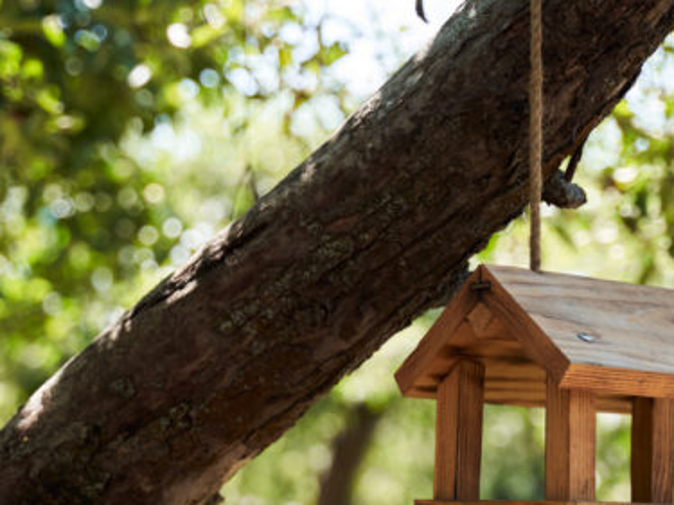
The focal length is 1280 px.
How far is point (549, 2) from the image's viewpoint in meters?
1.93

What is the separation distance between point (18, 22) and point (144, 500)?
216 centimetres

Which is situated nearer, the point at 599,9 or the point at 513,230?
the point at 599,9

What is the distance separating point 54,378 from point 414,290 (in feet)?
2.39

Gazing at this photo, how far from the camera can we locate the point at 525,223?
174 inches

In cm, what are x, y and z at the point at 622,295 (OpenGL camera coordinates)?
(46, -7, -205)

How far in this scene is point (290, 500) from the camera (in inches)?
565

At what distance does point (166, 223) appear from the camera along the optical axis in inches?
271

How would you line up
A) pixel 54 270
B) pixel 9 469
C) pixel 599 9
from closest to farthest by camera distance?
1. pixel 599 9
2. pixel 9 469
3. pixel 54 270

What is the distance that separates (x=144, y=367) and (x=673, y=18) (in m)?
1.03

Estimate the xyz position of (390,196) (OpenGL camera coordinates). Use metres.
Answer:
(0.08, 0.09, -1.99)

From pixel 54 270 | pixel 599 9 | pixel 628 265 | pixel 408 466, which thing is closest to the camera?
pixel 599 9

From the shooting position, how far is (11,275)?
7.13 m

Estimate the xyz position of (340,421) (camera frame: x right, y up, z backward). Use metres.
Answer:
(0.03, -1.49, -11.34)

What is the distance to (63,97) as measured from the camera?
219 inches

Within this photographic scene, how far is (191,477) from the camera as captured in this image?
2226 millimetres

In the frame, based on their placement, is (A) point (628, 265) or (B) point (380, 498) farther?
(B) point (380, 498)

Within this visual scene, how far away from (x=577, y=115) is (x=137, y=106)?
12.7ft

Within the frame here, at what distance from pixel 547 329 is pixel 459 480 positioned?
38 centimetres

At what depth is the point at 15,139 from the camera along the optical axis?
4.20m

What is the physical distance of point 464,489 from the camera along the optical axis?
208 cm

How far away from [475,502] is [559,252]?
5896mm

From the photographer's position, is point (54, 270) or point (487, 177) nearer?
point (487, 177)
